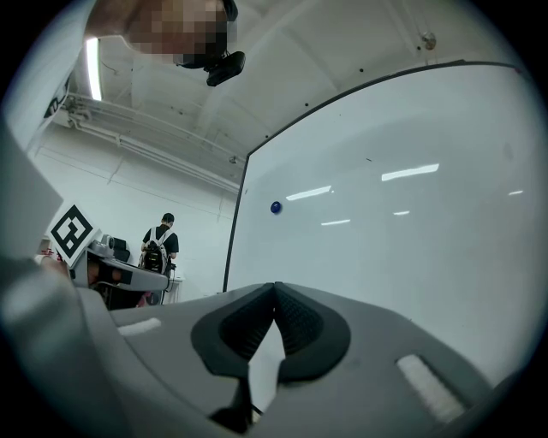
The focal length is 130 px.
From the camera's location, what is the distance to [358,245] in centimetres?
17.0

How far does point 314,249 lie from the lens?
219 mm

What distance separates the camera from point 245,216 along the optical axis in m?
0.412

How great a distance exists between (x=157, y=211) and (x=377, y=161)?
3037 mm

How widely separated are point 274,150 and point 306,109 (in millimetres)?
2459

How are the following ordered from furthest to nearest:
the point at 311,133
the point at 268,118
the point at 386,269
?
the point at 268,118
the point at 311,133
the point at 386,269

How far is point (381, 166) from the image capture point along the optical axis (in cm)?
17.1

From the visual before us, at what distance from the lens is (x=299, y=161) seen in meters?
0.311

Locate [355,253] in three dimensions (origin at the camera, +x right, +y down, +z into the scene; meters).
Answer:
(0.120, 0.053, 0.169)

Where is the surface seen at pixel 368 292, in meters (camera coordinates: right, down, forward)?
(0.128, 0.103, 0.139)

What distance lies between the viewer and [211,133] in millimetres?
2509

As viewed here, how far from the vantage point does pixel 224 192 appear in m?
3.002

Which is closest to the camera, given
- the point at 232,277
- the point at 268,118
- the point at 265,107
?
the point at 232,277

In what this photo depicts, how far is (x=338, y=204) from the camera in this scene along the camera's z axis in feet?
0.689

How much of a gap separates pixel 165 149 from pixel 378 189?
10.918ft

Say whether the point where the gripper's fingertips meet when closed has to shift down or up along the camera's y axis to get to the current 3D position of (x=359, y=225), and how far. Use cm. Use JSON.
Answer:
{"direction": "up", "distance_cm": 4.1}

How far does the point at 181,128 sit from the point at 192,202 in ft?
4.753

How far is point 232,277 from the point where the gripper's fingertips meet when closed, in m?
0.315

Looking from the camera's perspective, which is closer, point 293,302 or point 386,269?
point 293,302

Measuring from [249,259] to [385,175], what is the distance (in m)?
0.346

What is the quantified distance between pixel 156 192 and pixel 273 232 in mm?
2962

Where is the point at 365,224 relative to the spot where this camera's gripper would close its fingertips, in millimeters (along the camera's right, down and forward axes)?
(143, -43, 65)

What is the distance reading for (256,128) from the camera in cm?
245.6

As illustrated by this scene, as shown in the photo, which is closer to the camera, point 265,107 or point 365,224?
point 365,224

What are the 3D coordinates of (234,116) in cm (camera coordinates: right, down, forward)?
(-81.4, -204.7, 217.6)

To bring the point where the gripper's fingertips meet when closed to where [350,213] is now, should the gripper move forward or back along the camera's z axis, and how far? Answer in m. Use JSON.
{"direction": "forward", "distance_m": 0.085}
